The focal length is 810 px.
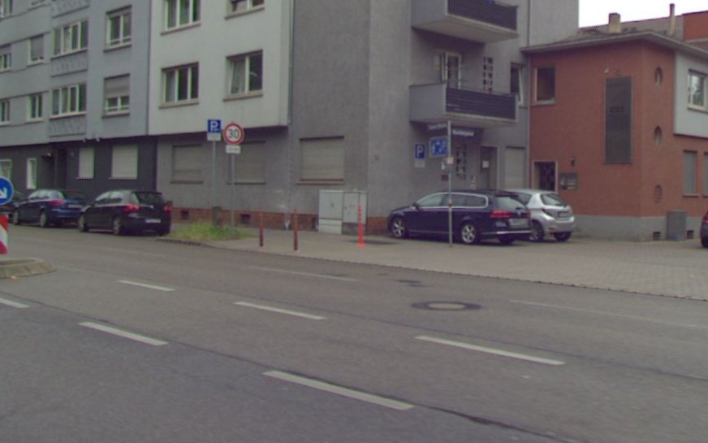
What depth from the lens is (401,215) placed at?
2337cm

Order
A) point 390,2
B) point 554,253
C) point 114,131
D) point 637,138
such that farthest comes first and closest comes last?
point 114,131, point 637,138, point 390,2, point 554,253

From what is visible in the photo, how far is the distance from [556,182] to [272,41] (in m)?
12.0

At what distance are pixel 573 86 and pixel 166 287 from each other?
20.5 metres

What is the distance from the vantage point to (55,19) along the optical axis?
41158mm

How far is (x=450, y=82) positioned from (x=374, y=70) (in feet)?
9.99

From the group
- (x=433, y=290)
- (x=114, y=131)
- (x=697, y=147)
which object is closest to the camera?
(x=433, y=290)

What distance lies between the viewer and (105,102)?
122 feet

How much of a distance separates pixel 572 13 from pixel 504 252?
15351 mm

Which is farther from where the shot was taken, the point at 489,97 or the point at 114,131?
the point at 114,131

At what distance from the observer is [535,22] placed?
29764 mm

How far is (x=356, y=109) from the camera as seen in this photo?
24.9 m

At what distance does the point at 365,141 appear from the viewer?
80.6 ft

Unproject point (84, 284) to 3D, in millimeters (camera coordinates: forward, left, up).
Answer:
(11715, 3699, -828)

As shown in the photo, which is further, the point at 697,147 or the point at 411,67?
the point at 697,147

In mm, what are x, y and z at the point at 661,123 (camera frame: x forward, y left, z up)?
(27110, -10671, 3282)

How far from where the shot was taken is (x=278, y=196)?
91.7 ft

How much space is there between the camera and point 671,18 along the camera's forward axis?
169 feet

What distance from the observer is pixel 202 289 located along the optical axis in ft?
36.2

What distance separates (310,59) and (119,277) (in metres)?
15.5

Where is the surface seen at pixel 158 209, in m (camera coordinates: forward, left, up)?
(26.64, 6.16, 0.42)

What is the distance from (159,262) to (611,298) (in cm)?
825

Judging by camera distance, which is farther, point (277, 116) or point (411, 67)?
point (277, 116)
